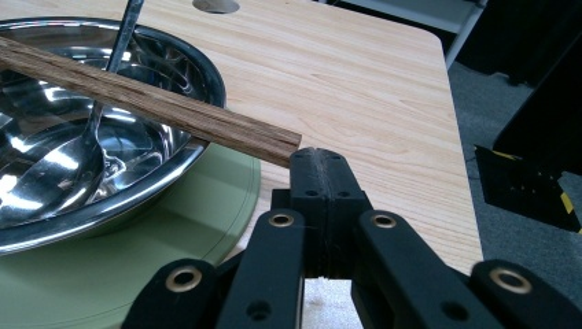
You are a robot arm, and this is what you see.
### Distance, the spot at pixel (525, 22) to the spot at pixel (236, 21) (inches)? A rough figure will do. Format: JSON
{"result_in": 76}

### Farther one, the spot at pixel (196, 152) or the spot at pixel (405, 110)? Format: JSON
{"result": "spot at pixel (405, 110)"}

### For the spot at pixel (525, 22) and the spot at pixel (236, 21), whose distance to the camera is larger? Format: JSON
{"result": "spot at pixel (525, 22)"}

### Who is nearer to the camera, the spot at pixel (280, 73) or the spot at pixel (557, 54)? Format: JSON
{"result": "spot at pixel (280, 73)"}

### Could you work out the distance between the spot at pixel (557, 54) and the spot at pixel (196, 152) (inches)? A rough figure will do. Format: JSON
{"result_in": 86}

